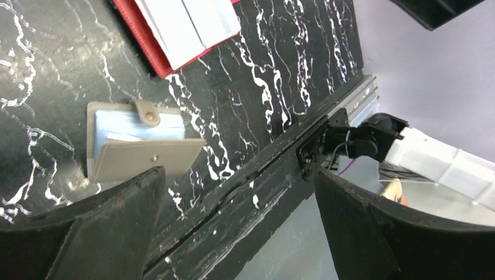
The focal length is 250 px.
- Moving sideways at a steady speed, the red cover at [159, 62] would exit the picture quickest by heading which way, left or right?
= left
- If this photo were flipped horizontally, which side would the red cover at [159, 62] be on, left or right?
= right
